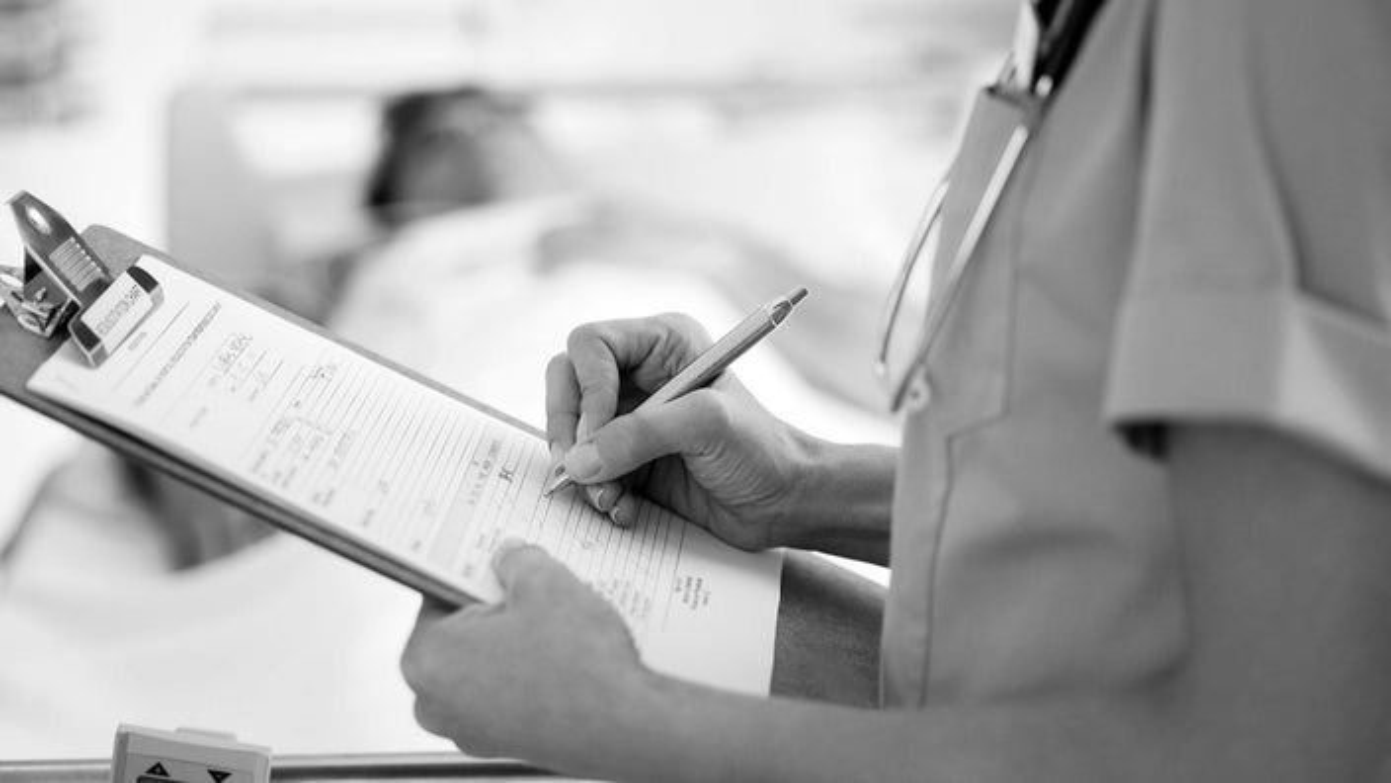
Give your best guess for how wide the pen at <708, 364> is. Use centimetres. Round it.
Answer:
1 cm
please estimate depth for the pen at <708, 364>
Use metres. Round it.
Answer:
0.81 m
